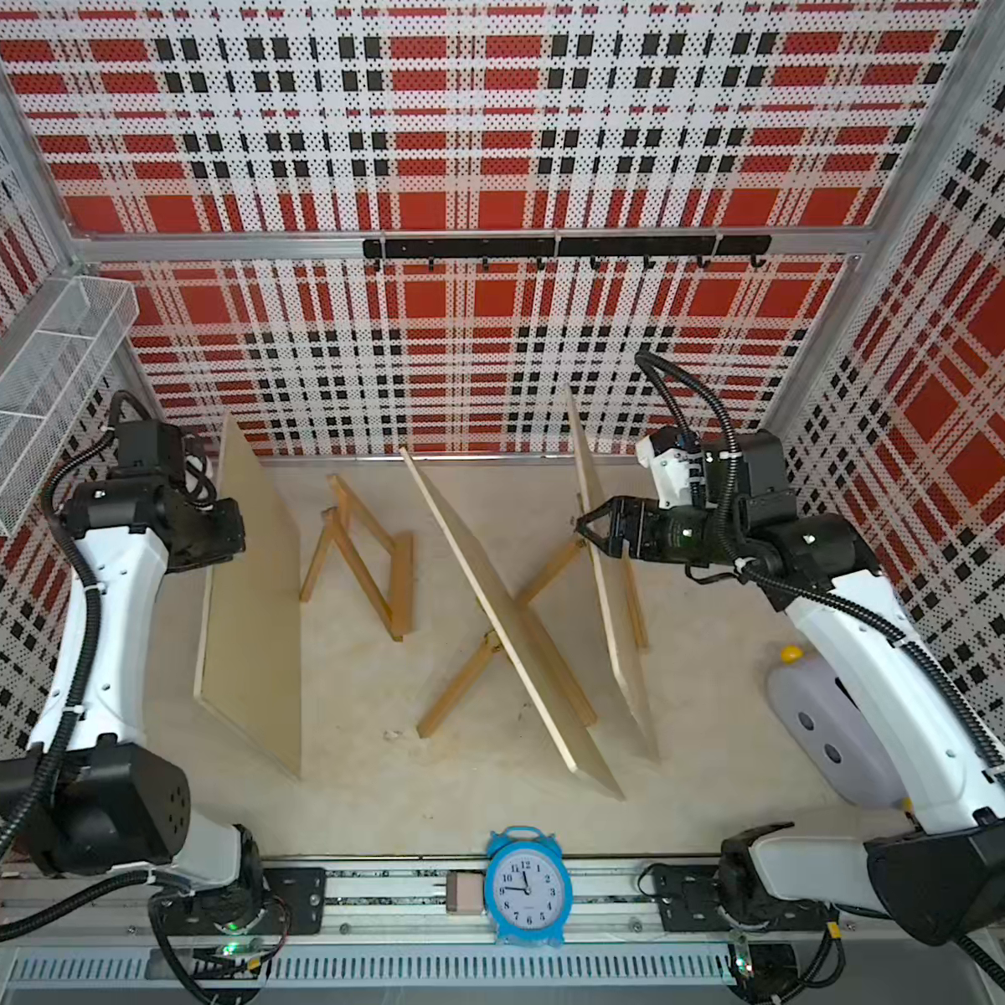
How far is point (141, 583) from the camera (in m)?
0.497
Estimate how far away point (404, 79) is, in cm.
76.4
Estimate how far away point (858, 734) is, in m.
0.782
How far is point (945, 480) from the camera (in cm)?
81.5
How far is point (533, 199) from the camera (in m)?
0.881
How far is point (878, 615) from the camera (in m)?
0.450
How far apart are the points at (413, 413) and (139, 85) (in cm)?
64.2
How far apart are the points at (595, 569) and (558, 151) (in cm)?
57.4
